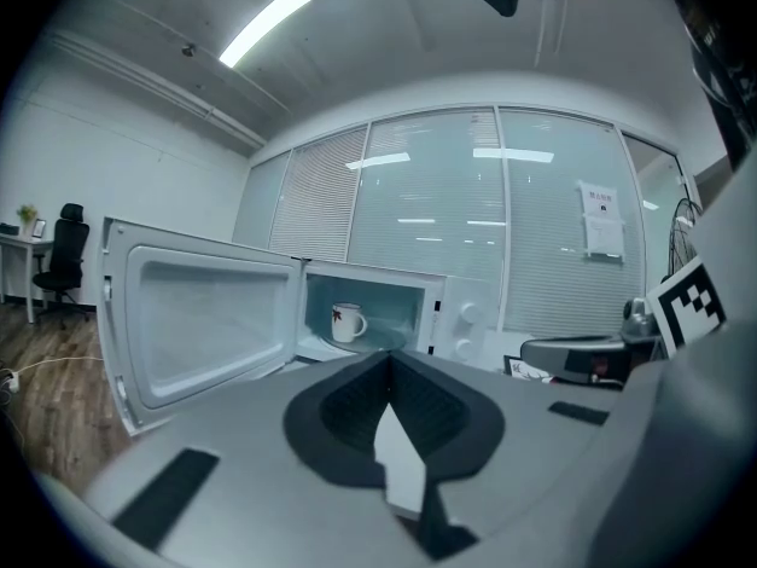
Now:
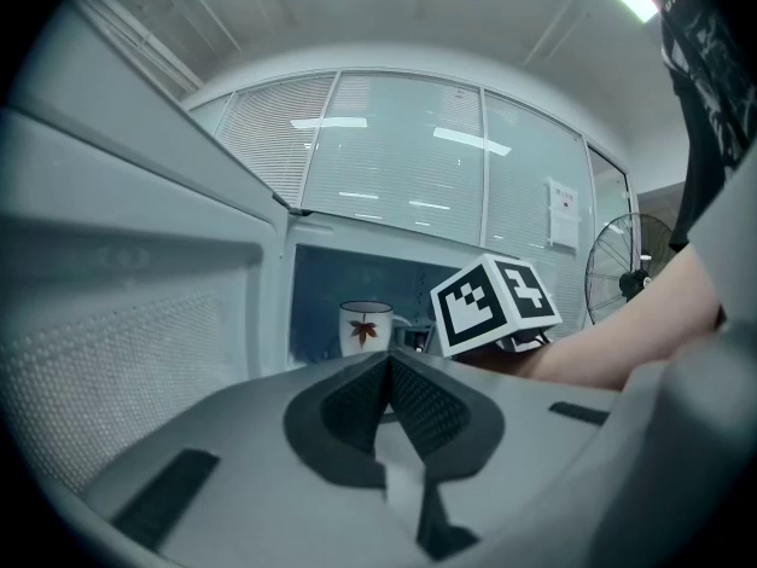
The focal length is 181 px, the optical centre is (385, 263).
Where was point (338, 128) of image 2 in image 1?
[375, 169]
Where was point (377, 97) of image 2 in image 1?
[404, 136]
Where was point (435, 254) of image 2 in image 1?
[371, 271]
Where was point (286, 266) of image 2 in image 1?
[302, 276]
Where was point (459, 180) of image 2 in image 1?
[481, 201]
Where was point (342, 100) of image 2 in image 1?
[376, 143]
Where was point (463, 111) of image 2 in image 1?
[481, 134]
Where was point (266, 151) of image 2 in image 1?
[323, 193]
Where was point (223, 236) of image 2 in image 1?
[275, 266]
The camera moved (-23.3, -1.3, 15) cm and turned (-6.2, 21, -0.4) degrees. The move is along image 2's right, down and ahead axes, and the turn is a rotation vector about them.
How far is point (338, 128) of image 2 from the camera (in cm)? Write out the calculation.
Match in image 1: (375, 169)
Lens distortion: too large to triangulate
Depth by eye ≈ 100.1 cm
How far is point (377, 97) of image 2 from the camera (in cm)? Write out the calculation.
Match in image 1: (404, 136)
Lens distortion: too large to triangulate
Depth by eye ≈ 99.8 cm
